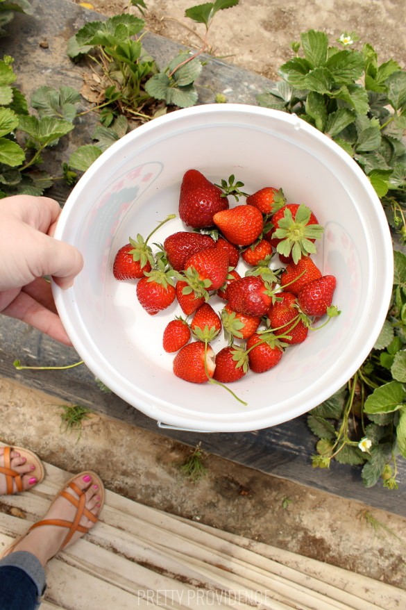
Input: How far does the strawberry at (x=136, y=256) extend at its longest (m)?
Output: 0.064 metres
